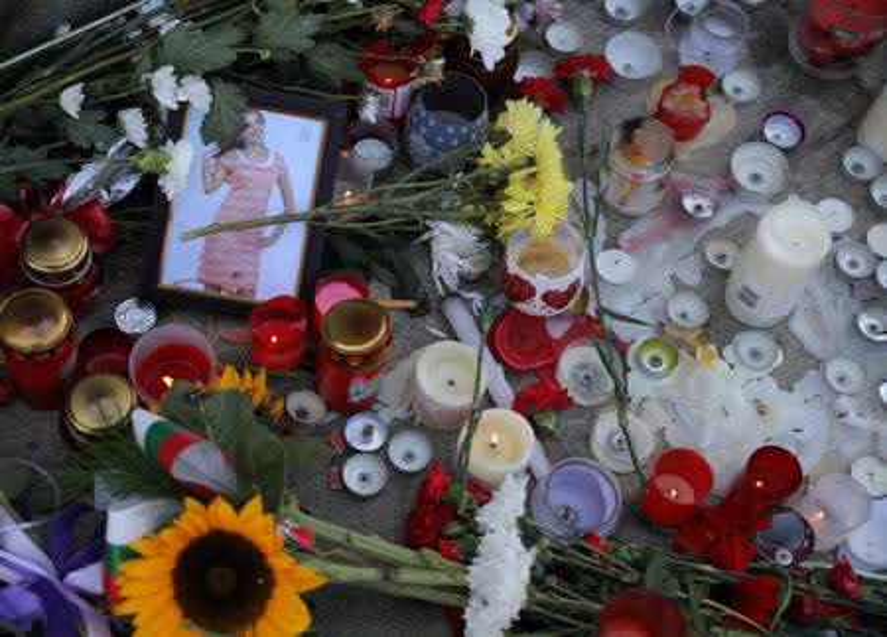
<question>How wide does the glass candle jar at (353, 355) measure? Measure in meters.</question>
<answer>0.06</answer>
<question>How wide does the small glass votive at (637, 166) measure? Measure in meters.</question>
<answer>0.06</answer>
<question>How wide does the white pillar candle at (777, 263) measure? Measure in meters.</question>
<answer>0.06</answer>
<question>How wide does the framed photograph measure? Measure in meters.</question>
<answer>0.18</answer>
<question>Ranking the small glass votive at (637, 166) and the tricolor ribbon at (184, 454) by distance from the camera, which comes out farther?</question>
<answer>small glass votive</answer>
